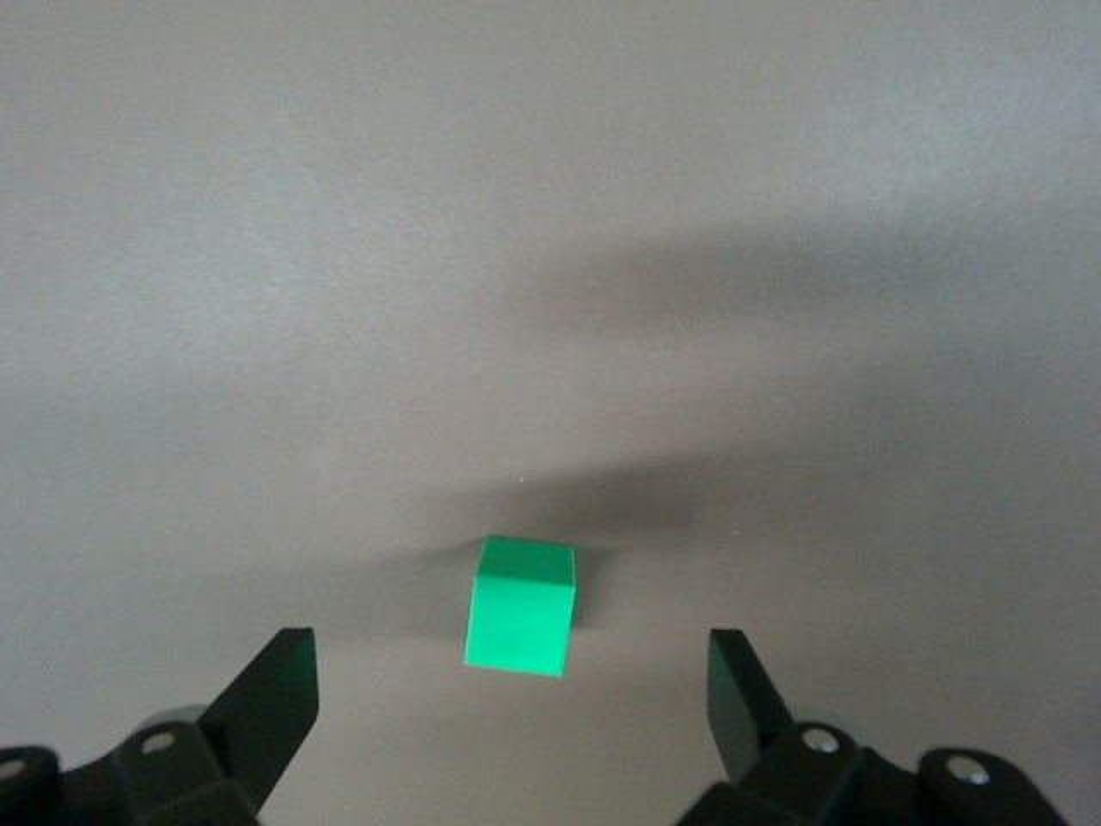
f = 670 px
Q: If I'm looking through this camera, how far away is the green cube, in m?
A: The depth is 0.219 metres.
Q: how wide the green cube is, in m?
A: Close to 0.033 metres.
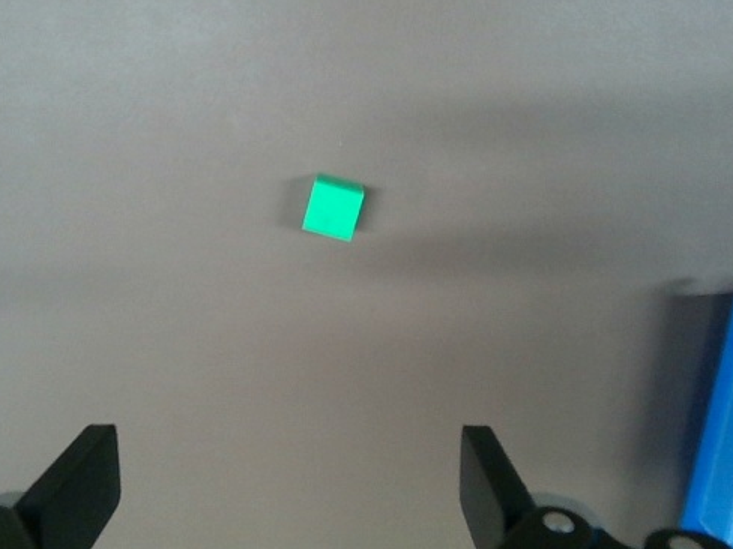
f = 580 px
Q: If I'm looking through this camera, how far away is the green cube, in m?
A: The depth is 0.396 metres.
